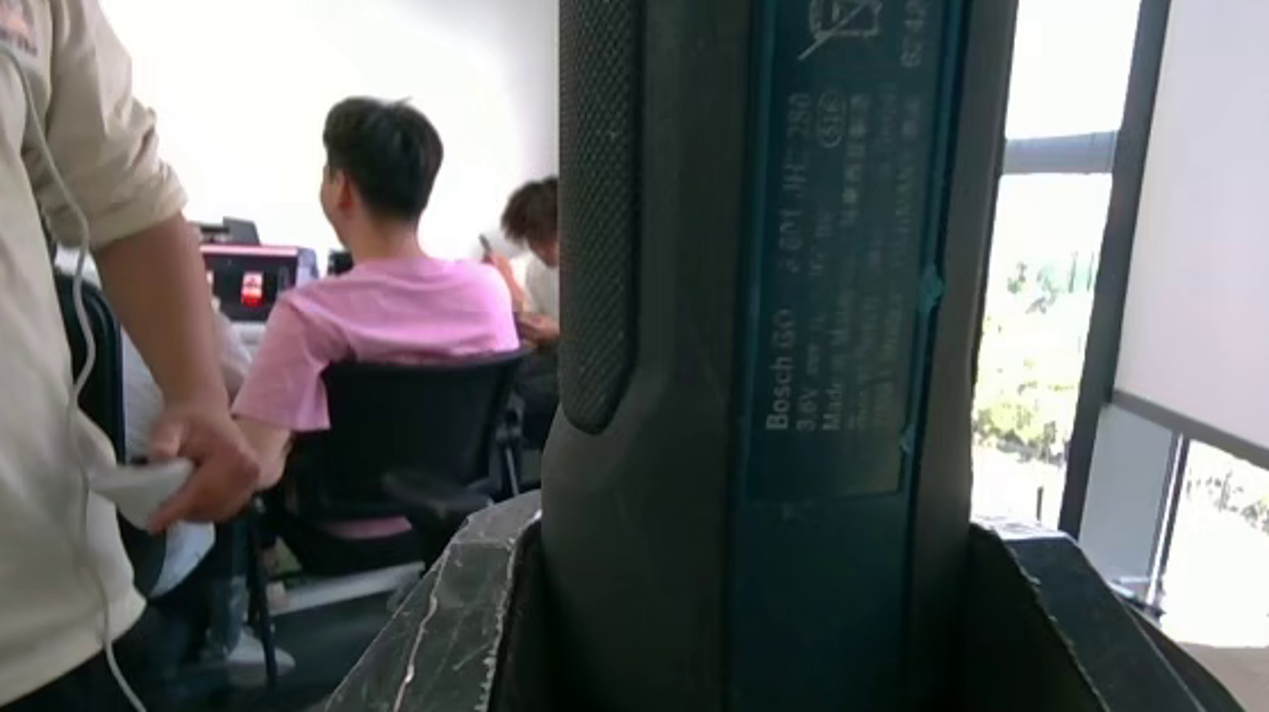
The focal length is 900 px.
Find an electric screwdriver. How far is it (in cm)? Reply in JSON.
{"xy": [785, 46], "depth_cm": 5.8}
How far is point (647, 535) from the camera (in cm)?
6.8
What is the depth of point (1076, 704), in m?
0.062
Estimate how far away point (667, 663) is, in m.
0.071
